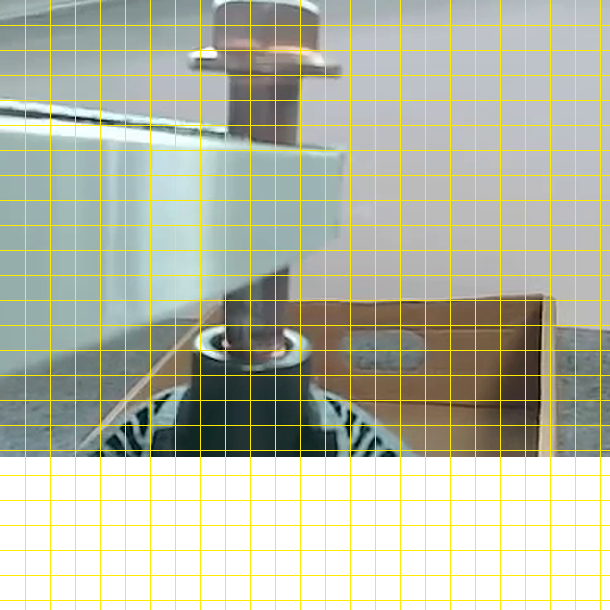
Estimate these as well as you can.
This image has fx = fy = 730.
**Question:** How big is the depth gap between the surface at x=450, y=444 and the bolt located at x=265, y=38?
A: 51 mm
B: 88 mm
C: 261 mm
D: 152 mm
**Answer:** C

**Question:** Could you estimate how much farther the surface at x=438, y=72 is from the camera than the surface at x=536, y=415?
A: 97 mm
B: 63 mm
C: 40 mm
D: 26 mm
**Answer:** B

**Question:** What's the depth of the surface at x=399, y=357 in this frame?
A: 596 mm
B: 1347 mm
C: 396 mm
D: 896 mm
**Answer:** C

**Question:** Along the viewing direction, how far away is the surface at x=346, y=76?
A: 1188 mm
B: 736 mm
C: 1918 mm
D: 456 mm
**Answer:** D

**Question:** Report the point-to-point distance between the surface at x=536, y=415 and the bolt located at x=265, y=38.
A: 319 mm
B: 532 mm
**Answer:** A

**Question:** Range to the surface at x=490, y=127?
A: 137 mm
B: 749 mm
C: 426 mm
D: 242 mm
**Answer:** C

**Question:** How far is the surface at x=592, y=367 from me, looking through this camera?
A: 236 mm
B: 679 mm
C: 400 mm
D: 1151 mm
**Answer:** C

